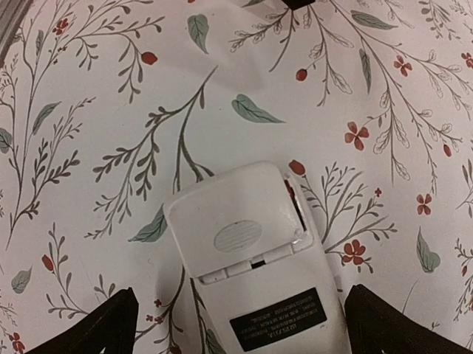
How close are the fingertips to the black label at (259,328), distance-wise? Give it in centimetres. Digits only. 1.2
